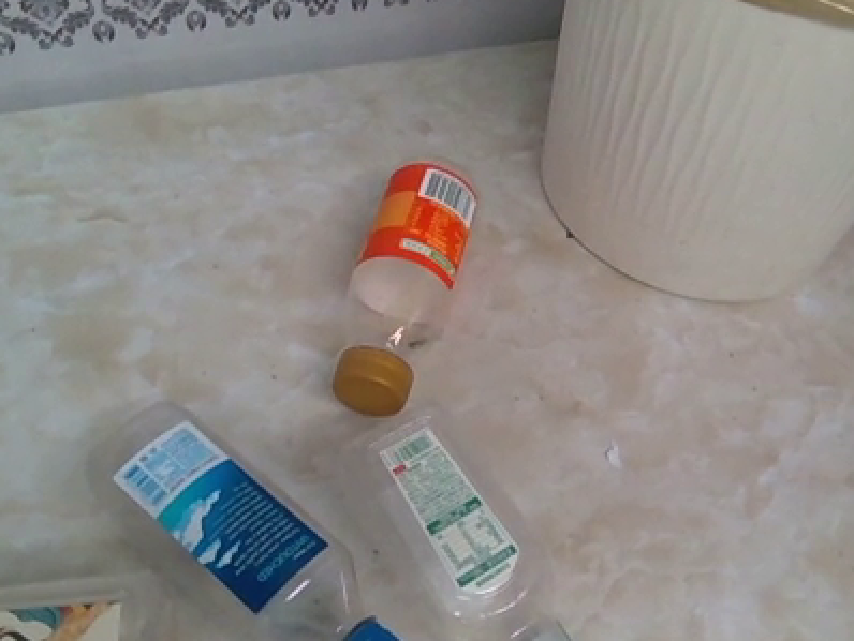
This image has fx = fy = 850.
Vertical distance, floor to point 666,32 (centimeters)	17.0
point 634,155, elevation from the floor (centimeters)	9.1
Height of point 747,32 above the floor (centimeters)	18.9
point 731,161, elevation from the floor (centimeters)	11.6
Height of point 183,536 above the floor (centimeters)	5.4
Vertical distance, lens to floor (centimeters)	39.0
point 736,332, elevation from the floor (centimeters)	0.0
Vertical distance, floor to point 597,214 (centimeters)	3.2
